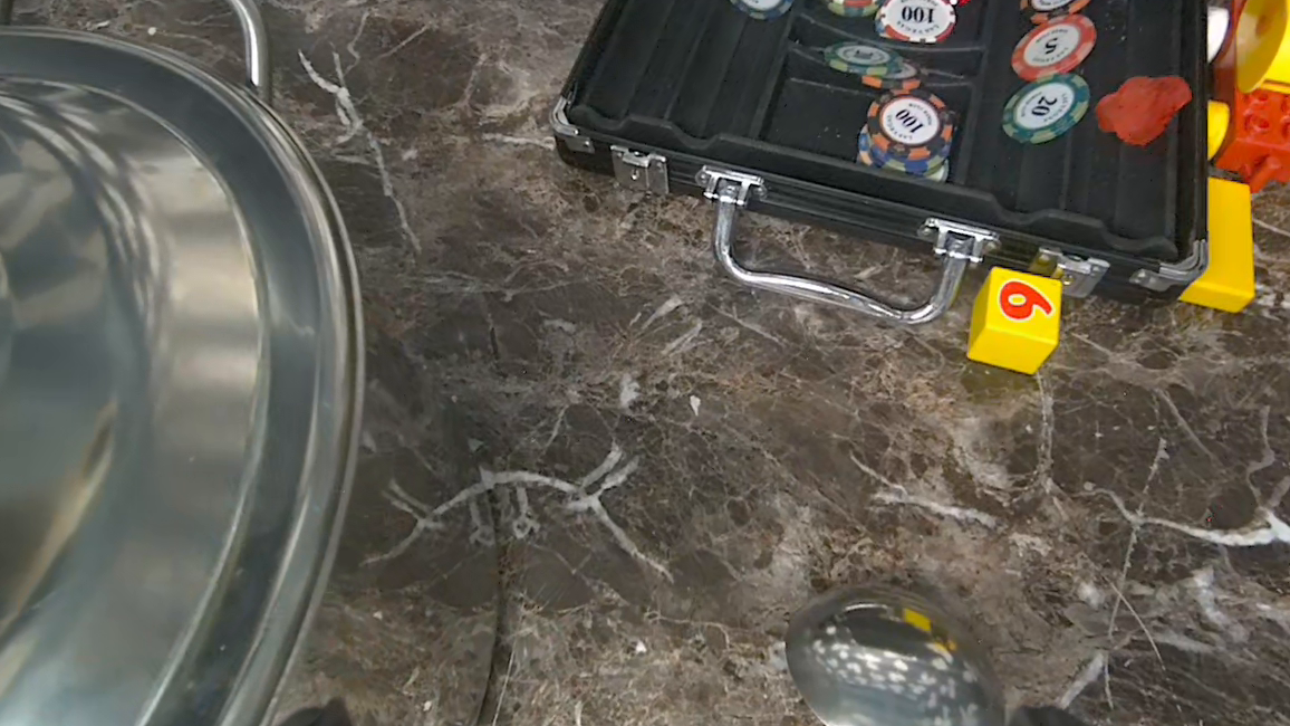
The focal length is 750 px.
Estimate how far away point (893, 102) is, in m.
0.35
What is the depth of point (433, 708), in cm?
27.2
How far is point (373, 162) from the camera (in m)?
0.39
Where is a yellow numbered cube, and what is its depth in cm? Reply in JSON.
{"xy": [1016, 314], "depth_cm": 29.7}
